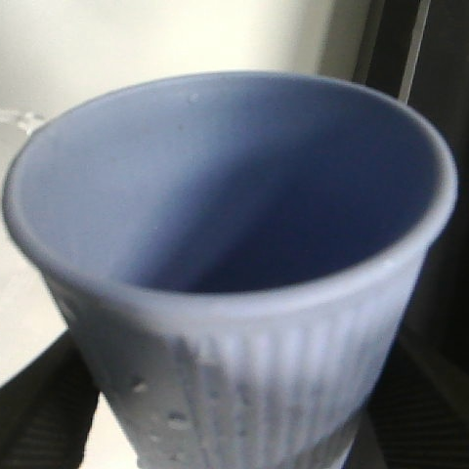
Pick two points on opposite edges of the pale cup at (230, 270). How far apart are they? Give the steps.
True span: about 5.9 cm
Endpoints: (39, 270), (419, 270)
Span in the image = 419 - 39 = 380 px
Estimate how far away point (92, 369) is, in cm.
8.9
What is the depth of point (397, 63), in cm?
27.8
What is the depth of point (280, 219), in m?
0.139
